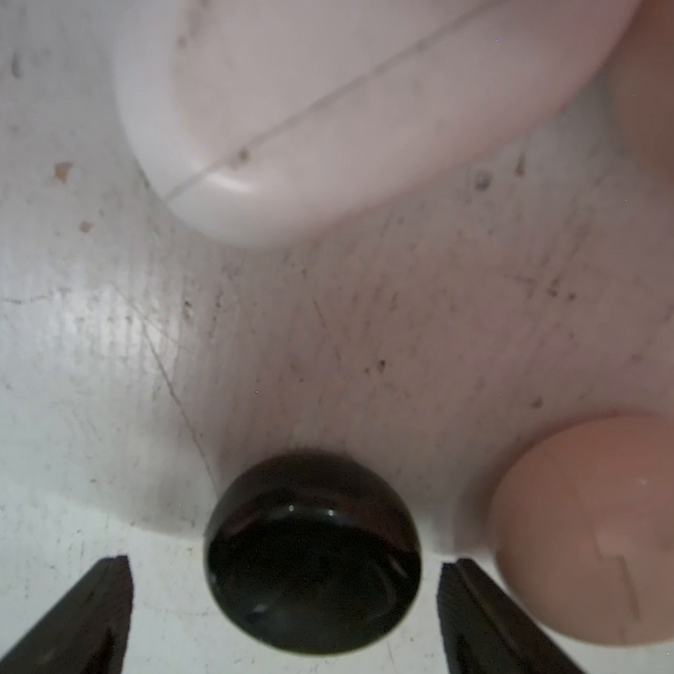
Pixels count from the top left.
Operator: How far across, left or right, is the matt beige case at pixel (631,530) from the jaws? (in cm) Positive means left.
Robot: -6.2
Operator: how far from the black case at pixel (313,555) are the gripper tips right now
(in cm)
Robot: 1.7
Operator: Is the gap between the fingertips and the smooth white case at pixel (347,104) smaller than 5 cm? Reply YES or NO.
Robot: NO
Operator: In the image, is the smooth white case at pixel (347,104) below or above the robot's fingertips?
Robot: above
